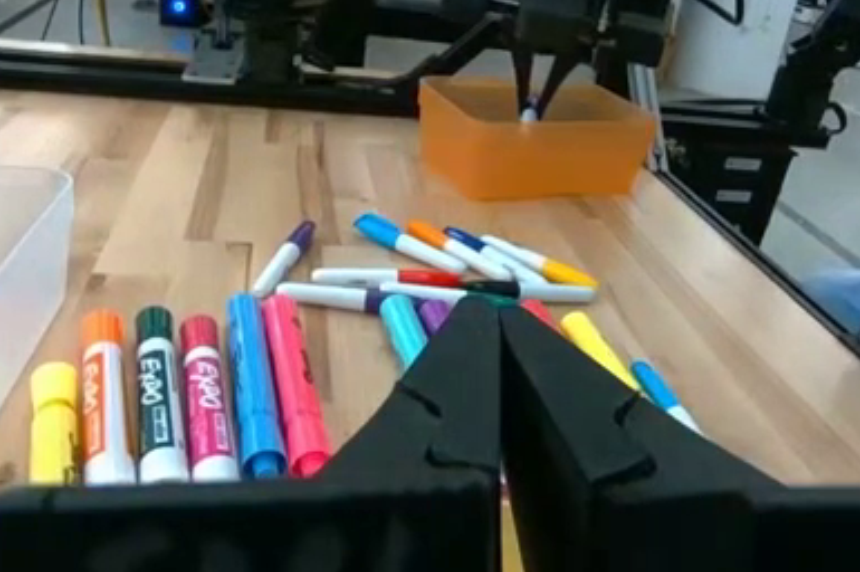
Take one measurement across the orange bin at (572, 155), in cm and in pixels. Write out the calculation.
True size ≈ 20.4 cm
Edges: (421, 139), (653, 139)
Size in pixels = 653 - 421 = 232 px
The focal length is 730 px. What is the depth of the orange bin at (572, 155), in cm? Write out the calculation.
Depth = focal length × true size / size in pixels = 730 × 20.4 / 232 = 64.2 cm
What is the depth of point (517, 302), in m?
0.437
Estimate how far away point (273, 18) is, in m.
0.714
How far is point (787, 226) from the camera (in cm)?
268.1
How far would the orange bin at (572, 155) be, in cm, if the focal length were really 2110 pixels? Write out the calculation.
Depth = focal length × true size / size in pixels = 2110 × 20.4 / 232 = 185.5 cm
